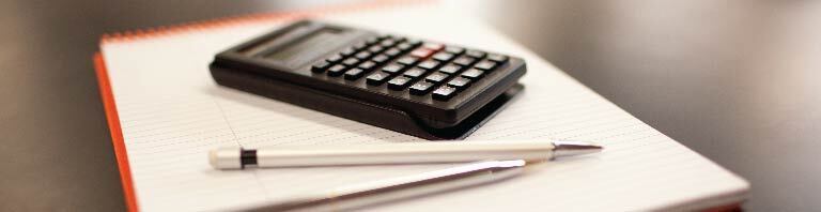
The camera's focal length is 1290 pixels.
**Checking: how far is the silver pen tip @ column 574, row 148 from the calculator display screen @ column 306, row 47? I need it in metres. Roughly is fine.**
approx 0.14m

**What's the depth of the calculator @ column 374, row 78 in this frame? I need it in metres. Roughly is fine.**
I'd estimate 0.48m.

**Is point column 225, row 129 out past 1m from the camera? Return a boolean.**
false

**From the camera's point of view, how much farther is the calculator display screen @ column 306, row 47 than the silver pen tip @ column 574, row 148? I need it in metres. Roughly is fine.**
About 0.09m further away.

**How far is the calculator @ column 374, row 78 located from the pen @ column 398, row 154? I need it in metres. Roughly is fine.**
Estimated: 0.05m.

**Work out how far the pen @ column 398, row 154 is from the camera's viewpoint. I need it in metres. Roughly is fine.**
Maybe 0.44m.

**depth from camera for the calculator keypad @ column 409, row 65
I need it in metres. Roughly is fine.**
Depth: 0.49m.

